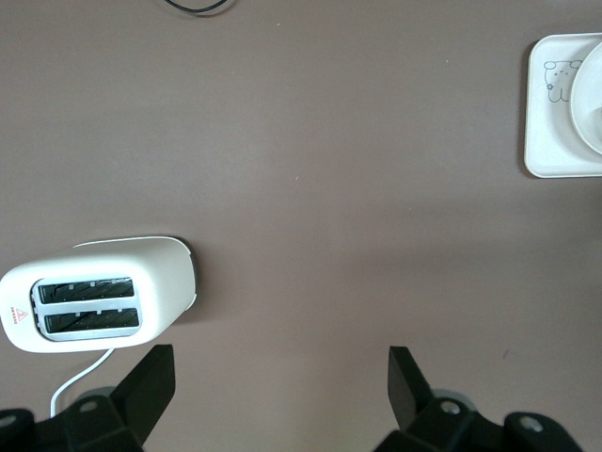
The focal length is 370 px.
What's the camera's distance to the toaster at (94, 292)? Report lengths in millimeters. 513 millimeters from the camera.
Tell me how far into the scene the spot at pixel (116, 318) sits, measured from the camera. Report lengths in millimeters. Close to 512 millimeters.
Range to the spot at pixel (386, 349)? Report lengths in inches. Depth: 25.2 inches.
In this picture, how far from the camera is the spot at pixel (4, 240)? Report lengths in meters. 0.622 meters or so.
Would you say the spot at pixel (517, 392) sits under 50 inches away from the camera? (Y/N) Y
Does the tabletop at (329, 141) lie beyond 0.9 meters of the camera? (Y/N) N
